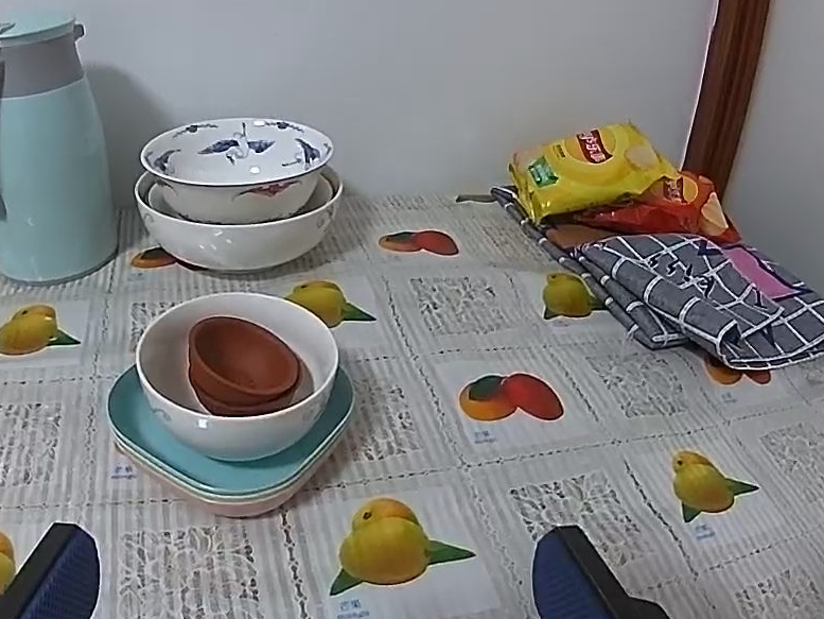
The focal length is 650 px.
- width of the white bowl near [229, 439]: 0.119 metres
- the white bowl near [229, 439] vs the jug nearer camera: The white bowl
